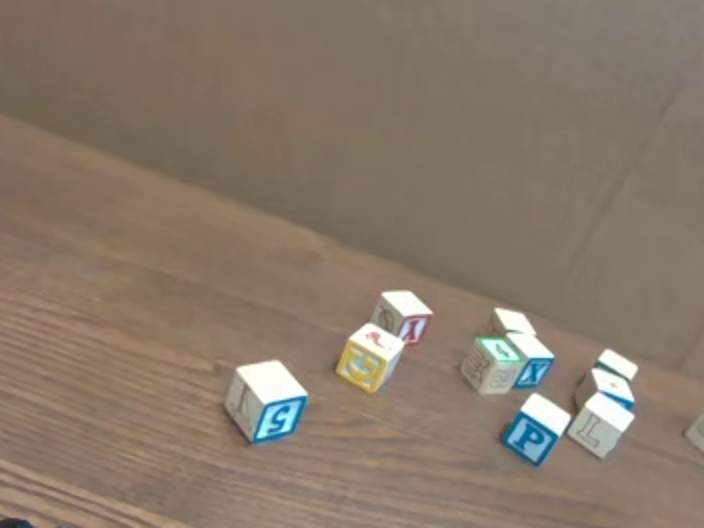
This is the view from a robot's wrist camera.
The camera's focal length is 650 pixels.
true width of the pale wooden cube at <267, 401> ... 38 millimetres
